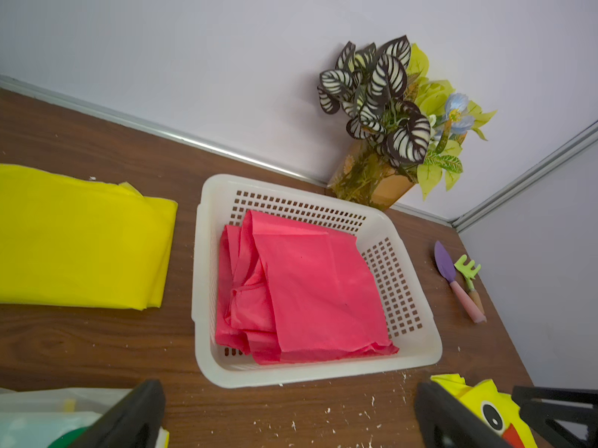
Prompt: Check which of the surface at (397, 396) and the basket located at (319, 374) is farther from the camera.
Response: the surface at (397, 396)

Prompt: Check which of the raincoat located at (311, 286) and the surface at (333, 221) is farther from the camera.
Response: the surface at (333, 221)

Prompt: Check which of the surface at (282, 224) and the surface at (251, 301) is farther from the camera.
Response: the surface at (282, 224)

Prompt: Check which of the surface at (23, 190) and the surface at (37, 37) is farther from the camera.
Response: the surface at (37, 37)

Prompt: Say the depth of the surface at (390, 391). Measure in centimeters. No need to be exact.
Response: 41 cm

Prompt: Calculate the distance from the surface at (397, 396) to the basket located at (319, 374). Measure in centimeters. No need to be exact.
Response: 24 cm

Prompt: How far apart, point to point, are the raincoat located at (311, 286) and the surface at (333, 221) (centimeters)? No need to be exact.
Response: 15 cm

